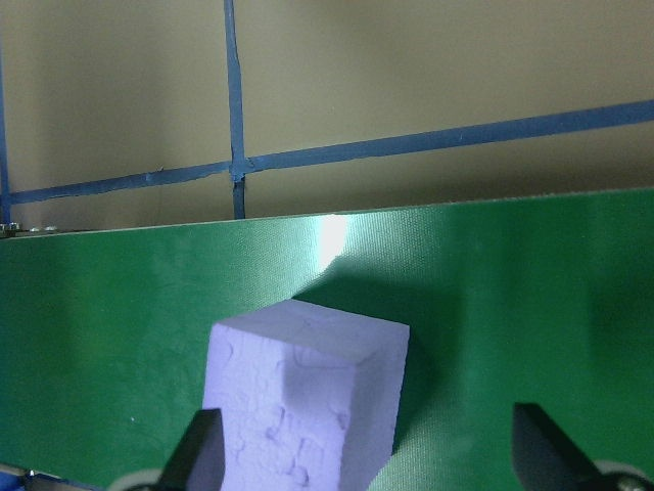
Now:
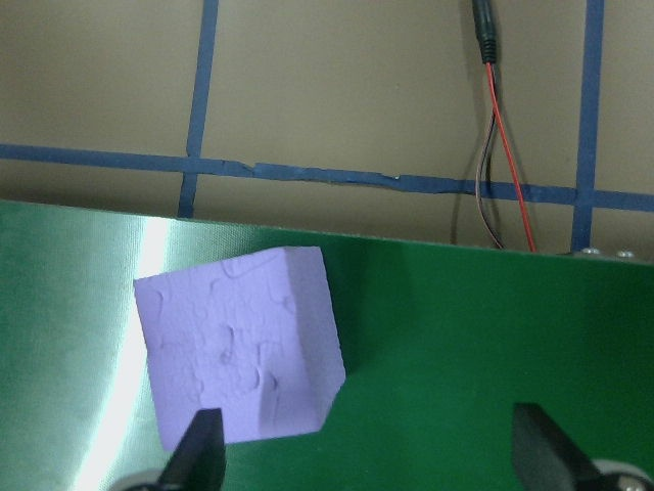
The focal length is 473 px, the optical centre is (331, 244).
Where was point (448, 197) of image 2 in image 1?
out of view
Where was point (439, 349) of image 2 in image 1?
out of view
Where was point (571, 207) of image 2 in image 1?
out of view
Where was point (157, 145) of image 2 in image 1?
[619, 89]
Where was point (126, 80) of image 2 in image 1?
[550, 14]
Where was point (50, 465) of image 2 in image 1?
out of view
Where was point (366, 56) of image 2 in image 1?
out of view
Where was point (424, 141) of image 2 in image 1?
out of view
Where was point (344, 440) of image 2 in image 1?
out of view
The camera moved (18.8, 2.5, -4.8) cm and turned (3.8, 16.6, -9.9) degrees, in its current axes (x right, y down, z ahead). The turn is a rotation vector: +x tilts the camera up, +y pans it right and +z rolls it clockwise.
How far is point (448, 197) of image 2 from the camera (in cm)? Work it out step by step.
In image 1: out of view, so can't triangulate
Estimated depth ≈ 28.0 cm
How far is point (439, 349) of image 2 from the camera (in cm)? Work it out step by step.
In image 1: out of view, so can't triangulate
Estimated depth ≈ 21.0 cm
